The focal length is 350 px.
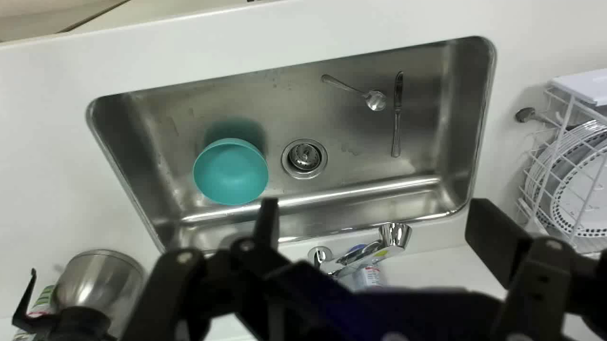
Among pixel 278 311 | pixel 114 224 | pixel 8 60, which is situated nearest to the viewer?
pixel 278 311

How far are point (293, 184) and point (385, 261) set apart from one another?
0.305 meters

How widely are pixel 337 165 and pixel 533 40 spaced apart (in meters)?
0.471

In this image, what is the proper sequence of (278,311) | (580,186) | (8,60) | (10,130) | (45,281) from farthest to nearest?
(45,281) → (580,186) → (10,130) → (8,60) → (278,311)

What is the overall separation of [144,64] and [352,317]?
1.967 feet

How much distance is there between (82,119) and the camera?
2.028ft

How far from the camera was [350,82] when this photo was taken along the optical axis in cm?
76.1

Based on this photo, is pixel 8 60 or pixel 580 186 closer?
pixel 8 60

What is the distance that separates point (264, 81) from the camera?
745 millimetres

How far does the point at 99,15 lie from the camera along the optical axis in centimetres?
63.1

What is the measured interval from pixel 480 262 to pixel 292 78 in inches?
24.68

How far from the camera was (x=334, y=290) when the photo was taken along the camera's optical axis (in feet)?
0.286

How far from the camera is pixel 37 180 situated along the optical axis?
2.222 feet

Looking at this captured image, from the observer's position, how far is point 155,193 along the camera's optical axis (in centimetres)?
81.9

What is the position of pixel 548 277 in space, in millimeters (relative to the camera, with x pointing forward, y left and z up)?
(91, -65, -28)

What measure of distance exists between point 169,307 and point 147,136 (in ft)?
2.538

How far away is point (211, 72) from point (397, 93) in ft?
1.357

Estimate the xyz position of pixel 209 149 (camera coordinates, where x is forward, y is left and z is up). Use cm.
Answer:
(75.5, 20.2, 4.5)

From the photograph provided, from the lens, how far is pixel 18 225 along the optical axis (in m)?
0.735

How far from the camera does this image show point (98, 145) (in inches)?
25.69

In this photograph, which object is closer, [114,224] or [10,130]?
[10,130]

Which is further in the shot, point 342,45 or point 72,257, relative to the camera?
point 72,257

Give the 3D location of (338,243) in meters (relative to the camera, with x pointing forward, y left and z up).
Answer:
(0.838, -0.085, -0.175)
